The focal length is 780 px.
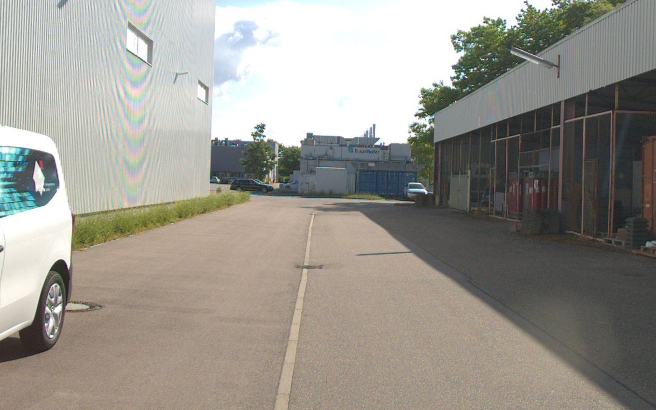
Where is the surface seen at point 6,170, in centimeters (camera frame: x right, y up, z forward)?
(-238, 25, 582)

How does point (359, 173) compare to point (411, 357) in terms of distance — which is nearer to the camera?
point (411, 357)

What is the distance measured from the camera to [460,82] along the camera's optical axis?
54134 mm

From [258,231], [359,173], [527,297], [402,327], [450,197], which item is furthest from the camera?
[359,173]

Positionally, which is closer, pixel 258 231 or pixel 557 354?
pixel 557 354

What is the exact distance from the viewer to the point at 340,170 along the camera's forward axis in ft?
255

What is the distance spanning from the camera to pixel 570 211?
23102 millimetres

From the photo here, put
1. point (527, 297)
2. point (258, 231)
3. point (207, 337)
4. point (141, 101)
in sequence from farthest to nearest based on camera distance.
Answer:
1. point (141, 101)
2. point (258, 231)
3. point (527, 297)
4. point (207, 337)

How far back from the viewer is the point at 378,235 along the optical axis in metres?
22.4

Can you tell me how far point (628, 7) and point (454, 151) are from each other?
104 feet

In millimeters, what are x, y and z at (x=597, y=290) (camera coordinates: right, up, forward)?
(3758, -1144, 10839)

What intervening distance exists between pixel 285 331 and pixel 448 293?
3271mm

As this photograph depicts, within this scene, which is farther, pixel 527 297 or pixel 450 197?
pixel 450 197

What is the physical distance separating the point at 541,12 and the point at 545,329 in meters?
51.8

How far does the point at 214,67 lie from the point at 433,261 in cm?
3699

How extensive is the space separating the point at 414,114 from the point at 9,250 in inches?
2212

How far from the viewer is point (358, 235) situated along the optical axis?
22708 mm

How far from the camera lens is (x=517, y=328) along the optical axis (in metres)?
8.04

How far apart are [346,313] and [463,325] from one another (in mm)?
1539

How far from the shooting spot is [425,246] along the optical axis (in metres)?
18.7

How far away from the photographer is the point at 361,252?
683 inches

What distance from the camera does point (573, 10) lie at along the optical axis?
52.4 metres

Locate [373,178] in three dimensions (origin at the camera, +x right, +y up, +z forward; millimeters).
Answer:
(4623, 2549, 78425)
